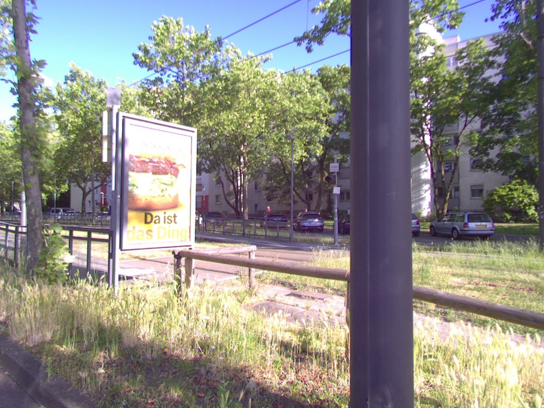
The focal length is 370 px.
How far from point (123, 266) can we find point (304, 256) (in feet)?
17.8

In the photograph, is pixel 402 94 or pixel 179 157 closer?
pixel 402 94

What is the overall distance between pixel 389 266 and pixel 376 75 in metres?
7.71

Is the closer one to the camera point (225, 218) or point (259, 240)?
point (259, 240)

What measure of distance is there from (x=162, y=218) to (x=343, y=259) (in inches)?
252

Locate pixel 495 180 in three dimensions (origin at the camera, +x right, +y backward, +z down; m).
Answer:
(21.97, -38.69, -2.20)

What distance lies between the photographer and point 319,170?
41.1 m

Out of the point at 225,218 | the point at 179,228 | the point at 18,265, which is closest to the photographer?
the point at 179,228

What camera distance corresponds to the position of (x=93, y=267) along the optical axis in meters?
8.70

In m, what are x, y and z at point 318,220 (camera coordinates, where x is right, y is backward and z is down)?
(3.14, -26.24, 1.09)

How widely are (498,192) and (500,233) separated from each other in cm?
1259

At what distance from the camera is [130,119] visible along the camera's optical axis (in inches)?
206

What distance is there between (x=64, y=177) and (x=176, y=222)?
187 ft

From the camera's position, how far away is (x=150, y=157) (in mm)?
5522

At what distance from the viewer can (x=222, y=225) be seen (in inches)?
749

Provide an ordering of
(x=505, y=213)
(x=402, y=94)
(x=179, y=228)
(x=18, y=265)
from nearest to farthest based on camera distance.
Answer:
(x=402, y=94) → (x=179, y=228) → (x=18, y=265) → (x=505, y=213)

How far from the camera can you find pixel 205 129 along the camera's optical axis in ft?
86.9

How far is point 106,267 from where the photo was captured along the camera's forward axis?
8796 millimetres

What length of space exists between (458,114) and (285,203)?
2357 cm

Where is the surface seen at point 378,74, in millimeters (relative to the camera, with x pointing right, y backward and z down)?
(561, -2034, -669)

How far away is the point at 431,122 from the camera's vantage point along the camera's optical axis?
3348 cm

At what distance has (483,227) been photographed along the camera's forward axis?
64.7 ft

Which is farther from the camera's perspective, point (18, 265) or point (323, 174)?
point (323, 174)
